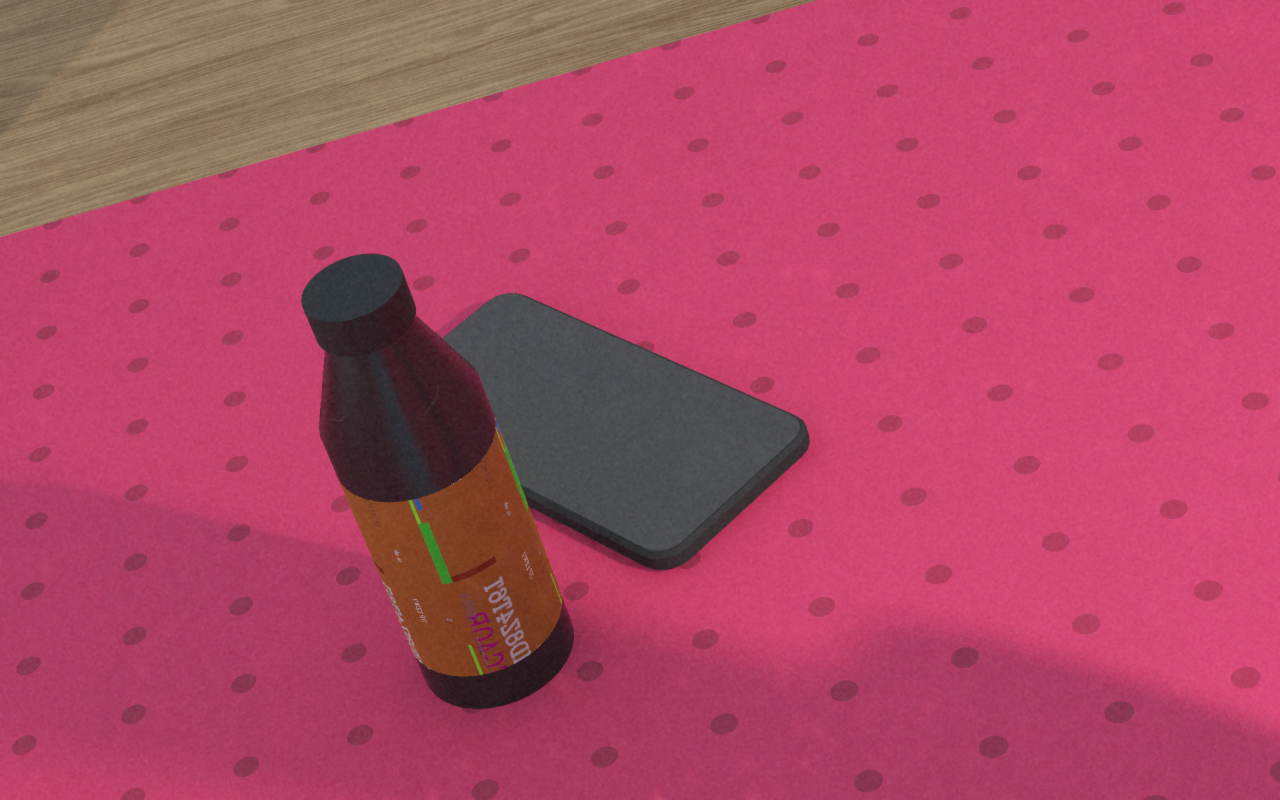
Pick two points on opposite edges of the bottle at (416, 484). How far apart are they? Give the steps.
Real size: about 4.9 cm
Endpoints: (352, 512), (506, 447)
Size in pixels = sqrt((506 - 352)^2 + (512 - 447)^2) = 167 px
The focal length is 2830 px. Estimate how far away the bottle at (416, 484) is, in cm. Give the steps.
Depth = focal length * real size / size in pixels = 2830 * 4.9 / 167 = 83.0 cm
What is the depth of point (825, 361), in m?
0.959
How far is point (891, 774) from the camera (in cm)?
81.3
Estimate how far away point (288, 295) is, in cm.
106.6
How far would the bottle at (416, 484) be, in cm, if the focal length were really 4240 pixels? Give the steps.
Depth = focal length * real size / size in pixels = 4240 * 4.9 / 167 = 124.4 cm
